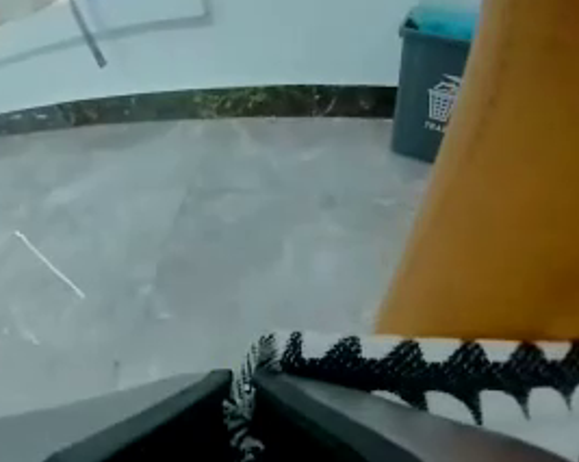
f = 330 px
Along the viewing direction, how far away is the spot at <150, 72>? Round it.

96 centimetres

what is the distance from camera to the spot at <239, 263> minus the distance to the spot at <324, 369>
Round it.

60 centimetres

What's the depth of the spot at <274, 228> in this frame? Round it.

76 centimetres

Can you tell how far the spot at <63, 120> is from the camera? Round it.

107 centimetres

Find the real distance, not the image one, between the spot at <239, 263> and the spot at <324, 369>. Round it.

61 centimetres

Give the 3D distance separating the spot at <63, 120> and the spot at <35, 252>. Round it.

66 centimetres

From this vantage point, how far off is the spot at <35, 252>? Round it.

71 centimetres

